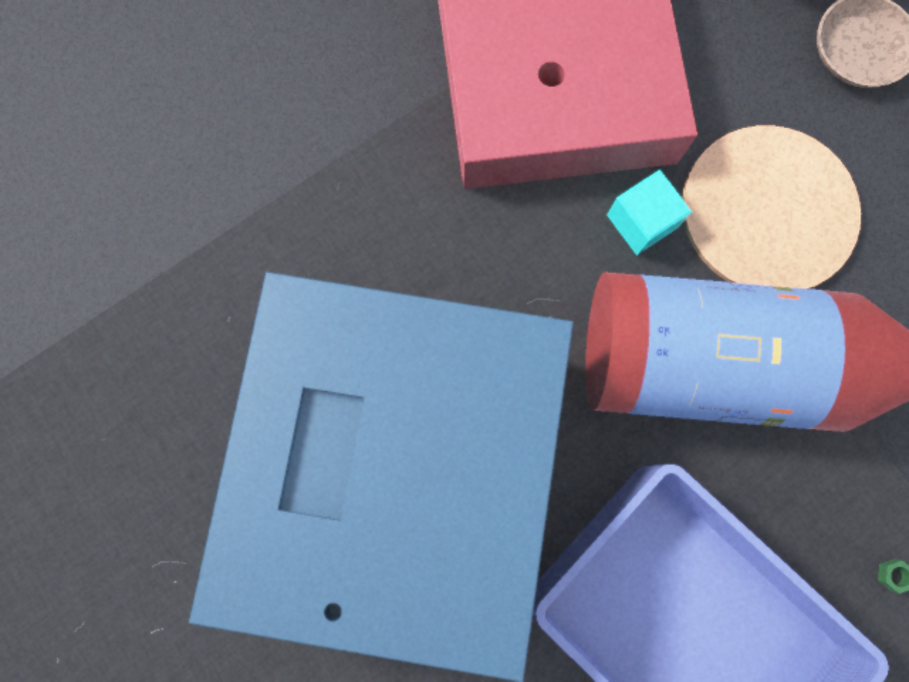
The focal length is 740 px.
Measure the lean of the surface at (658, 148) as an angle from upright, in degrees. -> about 0°
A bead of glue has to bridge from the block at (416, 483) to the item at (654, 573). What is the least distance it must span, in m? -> about 0.006 m
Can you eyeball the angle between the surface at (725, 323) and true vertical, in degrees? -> about 79°
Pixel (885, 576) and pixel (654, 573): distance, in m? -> about 0.105 m
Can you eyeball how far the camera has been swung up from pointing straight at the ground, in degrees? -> about 11°
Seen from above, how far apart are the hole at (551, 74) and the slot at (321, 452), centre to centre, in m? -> about 0.204 m
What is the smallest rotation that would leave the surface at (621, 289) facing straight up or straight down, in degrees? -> about 37°
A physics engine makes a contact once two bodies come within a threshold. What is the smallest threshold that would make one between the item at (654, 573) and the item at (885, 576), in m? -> about 0.032 m
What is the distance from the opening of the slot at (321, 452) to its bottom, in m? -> about 0.005 m
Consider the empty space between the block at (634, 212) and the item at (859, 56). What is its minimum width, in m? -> about 0.113 m
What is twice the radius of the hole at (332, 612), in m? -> about 0.006 m
